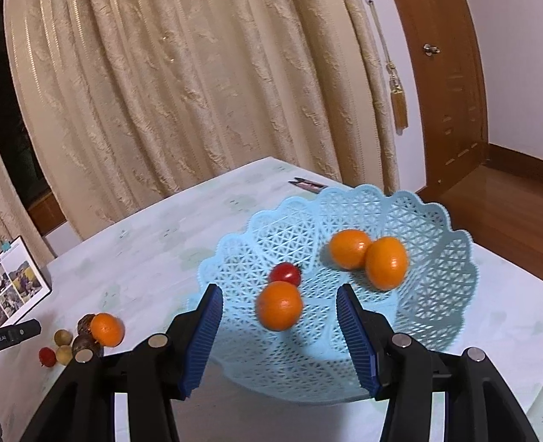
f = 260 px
The distance between the camera and the basket at 429,308 comes out to 15.5 cm.
Checking the red tomato at 285,273 against the point at 217,397, the farther from the camera turns out to be the red tomato at 285,273.
Of the two, the point at 104,317 and the point at 413,321, the farther is the point at 104,317.
In camera coordinates, the point at 140,99 has a depth of 58.4 cm.
Between the point at 84,217 and the point at 358,394, the nearer to the camera turns out to be the point at 358,394.
In this image, the depth of the point at 438,40 is roughly 106.0 cm.
